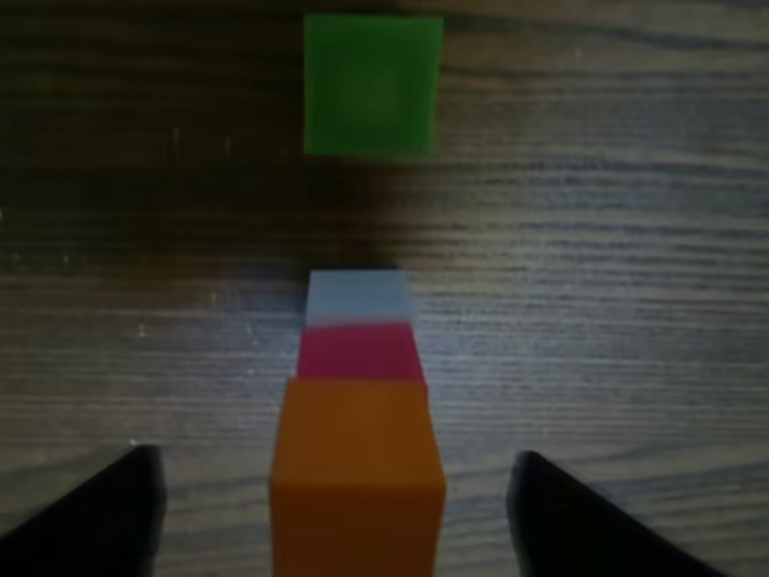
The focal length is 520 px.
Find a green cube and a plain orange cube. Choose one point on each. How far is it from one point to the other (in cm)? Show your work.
Green cube: pixel (370, 53), depth ≈ 9.7 cm
Plain orange cube: pixel (358, 475), depth ≈ 7.4 cm
Offset across the image ≈ 7.1 cm
Depth offset = 9.7 − 7.4 = 2.3 cm
Total distance = √(offset across the image² + depth offset²) = √(7.1² + 2.3²) = 7.5 cm
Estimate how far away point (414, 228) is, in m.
0.14
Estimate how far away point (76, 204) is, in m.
0.14
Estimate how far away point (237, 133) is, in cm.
12.9
